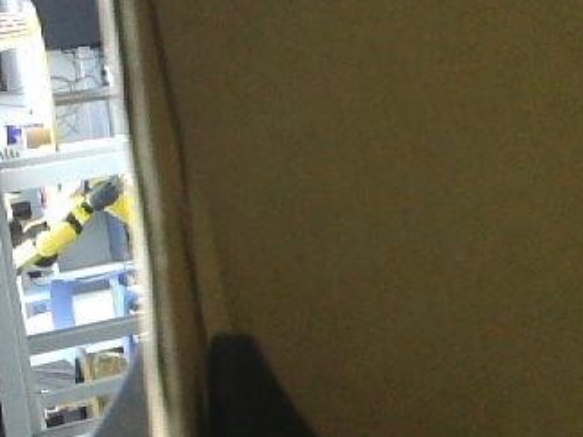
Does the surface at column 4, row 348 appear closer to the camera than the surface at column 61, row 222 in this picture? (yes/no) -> Yes.
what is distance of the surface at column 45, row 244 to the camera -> Approximately 3.20 m.
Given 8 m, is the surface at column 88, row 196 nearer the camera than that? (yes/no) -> Yes.
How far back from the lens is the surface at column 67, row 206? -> It's 3.21 m away.
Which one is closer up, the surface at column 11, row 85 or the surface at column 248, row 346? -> The surface at column 248, row 346, by the look of it.
